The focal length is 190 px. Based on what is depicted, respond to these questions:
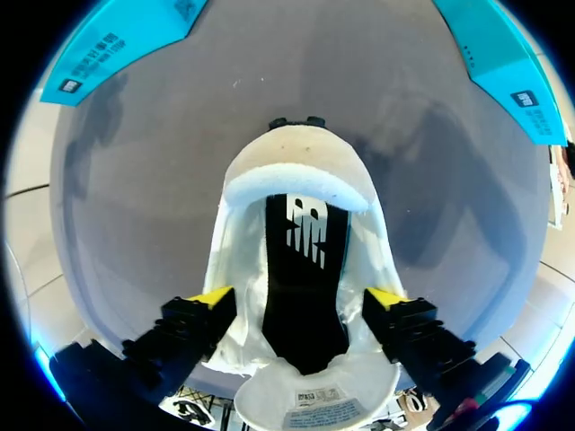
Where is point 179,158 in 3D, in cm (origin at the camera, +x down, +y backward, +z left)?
(-6.3, -15.5, 12.2)

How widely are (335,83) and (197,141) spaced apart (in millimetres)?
146

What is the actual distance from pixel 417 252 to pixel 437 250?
0.03 metres

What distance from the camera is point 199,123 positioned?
14.9 cm

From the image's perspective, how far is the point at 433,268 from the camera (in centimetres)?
19.0

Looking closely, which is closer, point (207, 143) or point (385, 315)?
point (385, 315)

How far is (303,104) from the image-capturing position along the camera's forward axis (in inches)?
5.88

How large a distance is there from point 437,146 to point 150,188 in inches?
12.73

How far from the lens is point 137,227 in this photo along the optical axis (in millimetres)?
169

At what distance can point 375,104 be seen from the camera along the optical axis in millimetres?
150

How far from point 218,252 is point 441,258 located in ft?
0.80

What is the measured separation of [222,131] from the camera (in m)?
0.15

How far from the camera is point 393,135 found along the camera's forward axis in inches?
6.16

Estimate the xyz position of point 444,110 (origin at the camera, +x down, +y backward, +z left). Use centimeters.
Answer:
(-13.3, -14.9, -17.4)

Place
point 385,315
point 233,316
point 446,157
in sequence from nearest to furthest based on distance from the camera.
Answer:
point 385,315, point 233,316, point 446,157

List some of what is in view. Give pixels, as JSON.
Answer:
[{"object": "insole", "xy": [301, 306]}]

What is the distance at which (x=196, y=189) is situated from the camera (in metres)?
0.16

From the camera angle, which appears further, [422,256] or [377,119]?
[422,256]
